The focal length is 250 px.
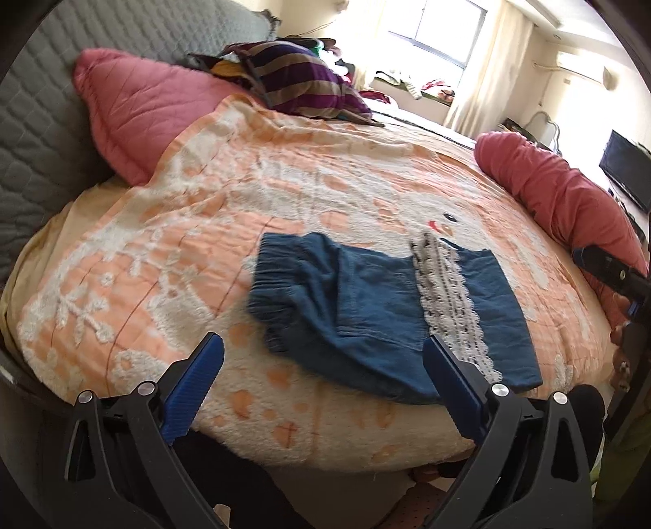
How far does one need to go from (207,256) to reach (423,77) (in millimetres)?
3483

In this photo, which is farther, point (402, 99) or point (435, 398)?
point (402, 99)

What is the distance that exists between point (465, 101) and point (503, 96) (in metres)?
0.60

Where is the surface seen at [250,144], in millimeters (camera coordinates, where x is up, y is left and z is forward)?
(269, 158, 482)

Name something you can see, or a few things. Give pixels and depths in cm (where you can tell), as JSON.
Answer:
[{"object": "white lace band", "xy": [447, 300]}, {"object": "orange-and-white blanket", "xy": [203, 228], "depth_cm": 27.3}, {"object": "elastic waistband", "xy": [280, 276], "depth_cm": 19.4}]

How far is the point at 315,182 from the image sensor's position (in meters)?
0.43

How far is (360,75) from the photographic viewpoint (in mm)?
2036

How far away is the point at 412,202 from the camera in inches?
18.34

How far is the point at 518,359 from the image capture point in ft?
0.73

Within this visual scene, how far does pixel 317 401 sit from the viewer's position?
0.18 metres

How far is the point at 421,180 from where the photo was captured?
561 millimetres

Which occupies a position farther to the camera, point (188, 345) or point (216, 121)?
point (216, 121)

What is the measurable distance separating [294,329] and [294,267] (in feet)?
0.16

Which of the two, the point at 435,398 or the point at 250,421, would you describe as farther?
the point at 435,398

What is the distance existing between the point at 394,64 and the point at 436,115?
83.5cm

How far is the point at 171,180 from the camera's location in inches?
11.74

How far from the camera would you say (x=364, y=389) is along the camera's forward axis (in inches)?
6.51

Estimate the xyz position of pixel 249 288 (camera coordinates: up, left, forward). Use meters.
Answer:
(-0.019, 0.070, 0.229)
